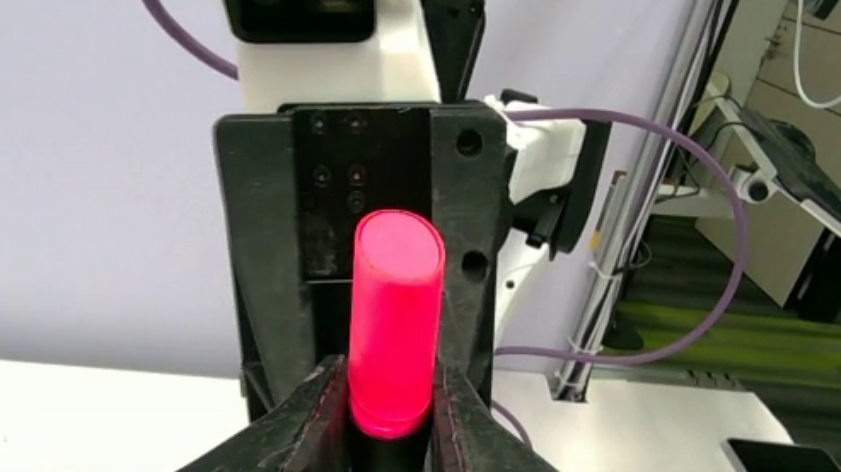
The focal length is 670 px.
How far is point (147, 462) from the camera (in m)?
0.670
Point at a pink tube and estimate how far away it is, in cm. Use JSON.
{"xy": [396, 246], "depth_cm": 11.6}
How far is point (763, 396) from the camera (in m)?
2.465
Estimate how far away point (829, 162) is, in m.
2.896
